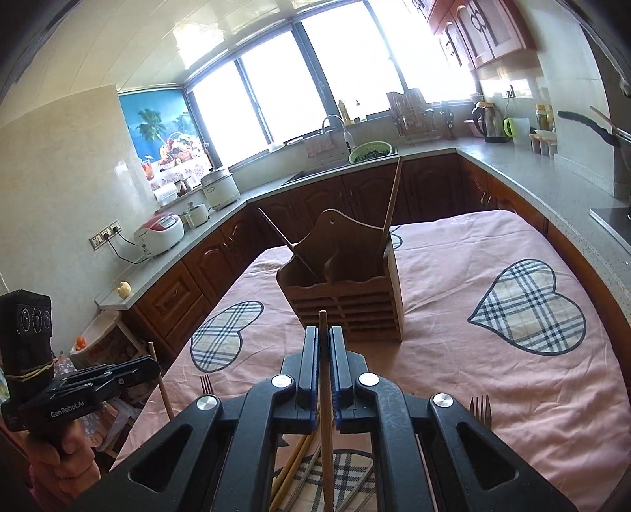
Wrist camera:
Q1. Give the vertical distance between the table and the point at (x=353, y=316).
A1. 5.5 centimeters.

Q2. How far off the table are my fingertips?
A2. 18.6 centimeters.

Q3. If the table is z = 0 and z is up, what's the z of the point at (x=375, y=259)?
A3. 10.7 centimeters.

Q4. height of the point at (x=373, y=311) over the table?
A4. 6.3 centimeters.

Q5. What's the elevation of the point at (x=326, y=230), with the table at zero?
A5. 15.7 centimeters.

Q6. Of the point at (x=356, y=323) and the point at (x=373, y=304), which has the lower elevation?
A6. The point at (x=356, y=323).

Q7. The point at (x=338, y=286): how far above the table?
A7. 10.8 centimeters.

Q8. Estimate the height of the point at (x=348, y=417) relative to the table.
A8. 20.4 centimeters.

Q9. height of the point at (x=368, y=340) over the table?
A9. 0.0 centimeters.

